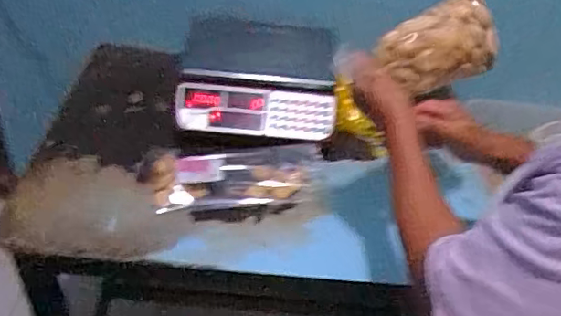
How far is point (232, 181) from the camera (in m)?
0.95
